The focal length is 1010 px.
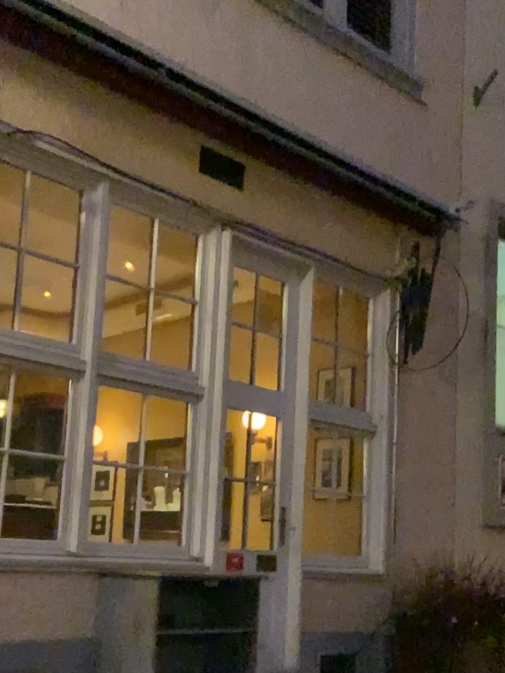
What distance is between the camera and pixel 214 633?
190 inches

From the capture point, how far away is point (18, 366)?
4.82 meters

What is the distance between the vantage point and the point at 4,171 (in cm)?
500

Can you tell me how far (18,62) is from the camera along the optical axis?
16.1 feet

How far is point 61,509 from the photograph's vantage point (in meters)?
4.87
